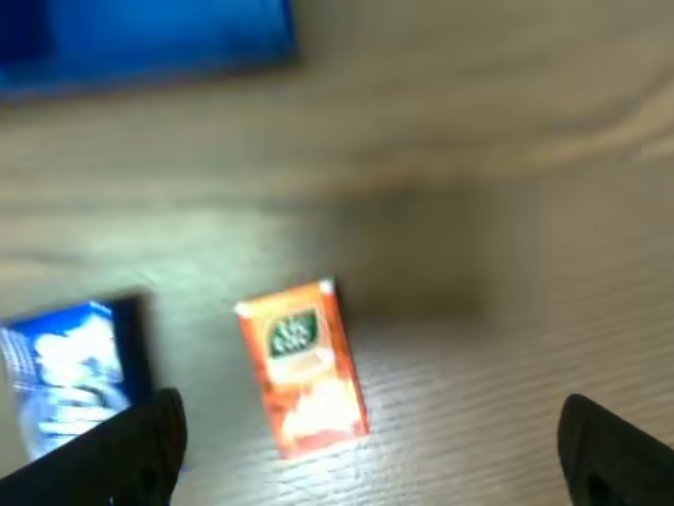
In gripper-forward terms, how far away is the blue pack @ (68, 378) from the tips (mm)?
Roughly 55 millimetres.
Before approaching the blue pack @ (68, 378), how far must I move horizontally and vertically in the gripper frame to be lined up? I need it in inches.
Go 4.6 inches left and 1.7 inches down.
